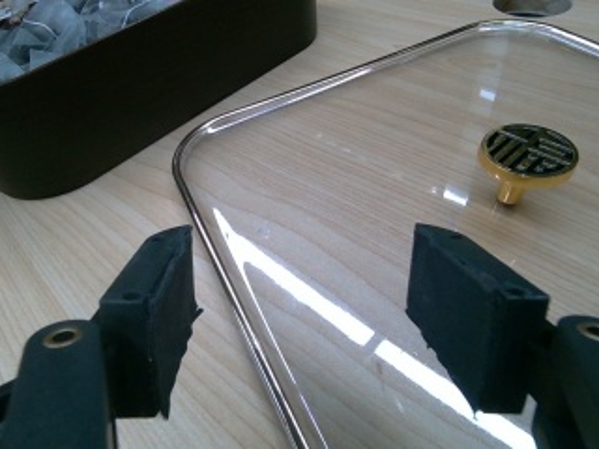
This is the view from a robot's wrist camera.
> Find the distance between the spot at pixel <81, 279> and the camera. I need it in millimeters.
170 mm
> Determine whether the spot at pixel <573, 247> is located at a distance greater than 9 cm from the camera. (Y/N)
Y
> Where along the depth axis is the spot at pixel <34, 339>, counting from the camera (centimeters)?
6.1 cm
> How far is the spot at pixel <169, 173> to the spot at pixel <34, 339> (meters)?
0.161 m
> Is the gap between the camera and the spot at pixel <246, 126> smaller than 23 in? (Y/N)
Y
